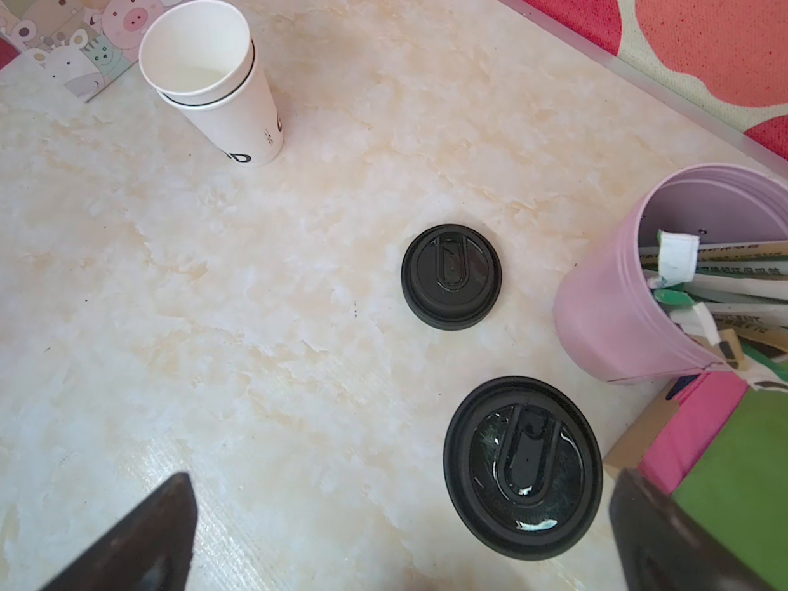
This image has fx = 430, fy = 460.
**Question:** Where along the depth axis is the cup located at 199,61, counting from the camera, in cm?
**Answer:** Around 36.0 centimeters

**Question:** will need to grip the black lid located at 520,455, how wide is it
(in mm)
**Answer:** Around 85 millimeters

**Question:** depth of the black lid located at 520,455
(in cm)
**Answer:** Around 23.5 centimeters

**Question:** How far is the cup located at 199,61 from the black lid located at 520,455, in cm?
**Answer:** Around 36.9 centimeters

